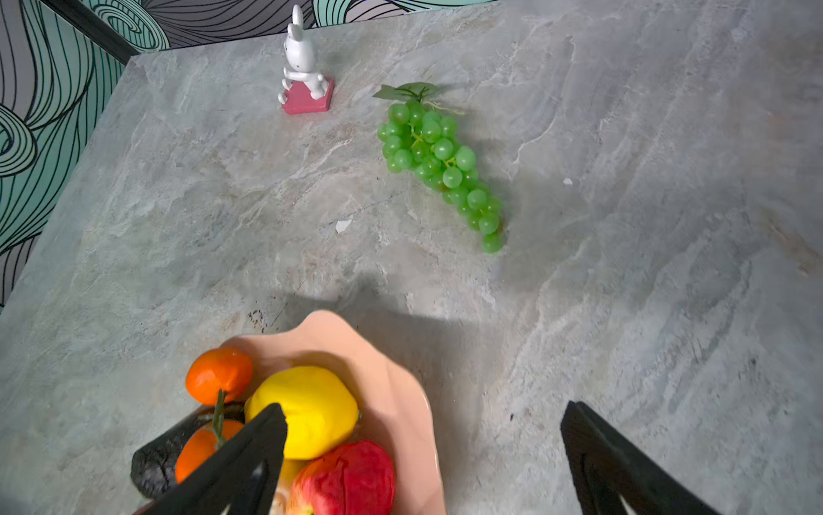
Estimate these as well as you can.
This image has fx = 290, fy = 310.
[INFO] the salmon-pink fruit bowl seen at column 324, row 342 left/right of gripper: Left.
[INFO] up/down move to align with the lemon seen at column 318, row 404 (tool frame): Down: 10.5 cm.
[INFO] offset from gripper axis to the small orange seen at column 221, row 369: Left: 15.6 cm and down: 9.0 cm.
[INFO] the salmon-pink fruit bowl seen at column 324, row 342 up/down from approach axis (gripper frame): Down: 9.2 cm.
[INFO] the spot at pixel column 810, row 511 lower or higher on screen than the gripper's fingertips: Lower.
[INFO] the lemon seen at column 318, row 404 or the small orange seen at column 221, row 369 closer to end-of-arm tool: The lemon.
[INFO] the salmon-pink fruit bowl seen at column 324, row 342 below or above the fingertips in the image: Above.
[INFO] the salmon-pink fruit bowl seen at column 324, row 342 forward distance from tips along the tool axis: 13.3 cm.
